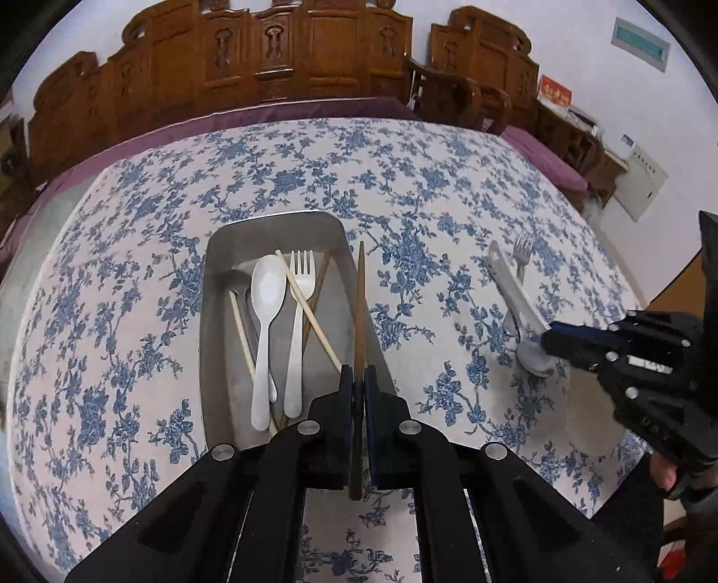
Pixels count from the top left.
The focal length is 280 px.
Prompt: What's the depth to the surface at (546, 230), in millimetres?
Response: 376mm.

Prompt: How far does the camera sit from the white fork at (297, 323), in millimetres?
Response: 231mm.

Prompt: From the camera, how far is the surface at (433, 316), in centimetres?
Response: 25.9cm.

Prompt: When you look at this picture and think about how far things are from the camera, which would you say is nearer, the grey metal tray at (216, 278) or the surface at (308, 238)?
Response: The grey metal tray at (216, 278).

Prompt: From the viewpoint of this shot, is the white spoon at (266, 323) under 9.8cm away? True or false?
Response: False.

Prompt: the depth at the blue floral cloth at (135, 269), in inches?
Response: 9.9in.

